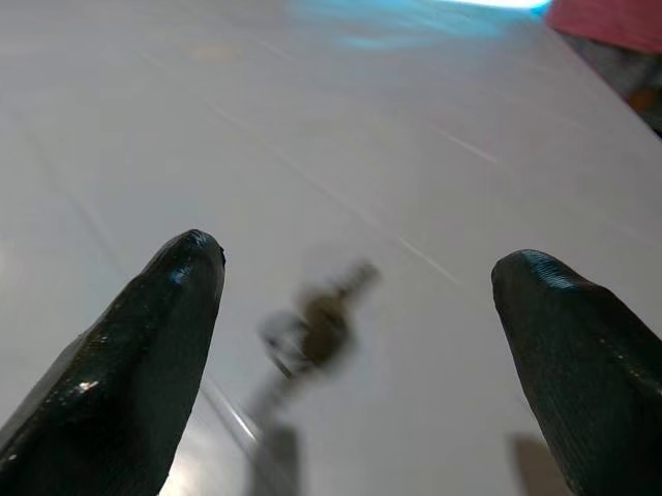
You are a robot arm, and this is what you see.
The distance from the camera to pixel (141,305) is 6.8 centimetres.
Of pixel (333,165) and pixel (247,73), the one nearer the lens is pixel (333,165).
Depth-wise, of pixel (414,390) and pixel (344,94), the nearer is pixel (414,390).
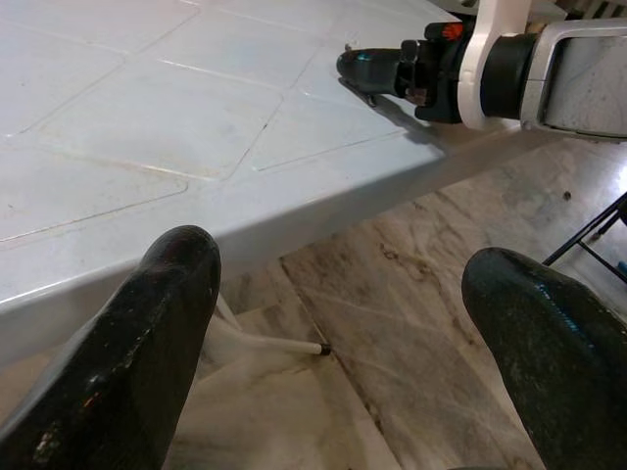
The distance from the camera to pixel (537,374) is 7.3 centimetres.
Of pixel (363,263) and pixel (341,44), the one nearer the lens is pixel (341,44).
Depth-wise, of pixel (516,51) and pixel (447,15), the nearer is pixel (516,51).
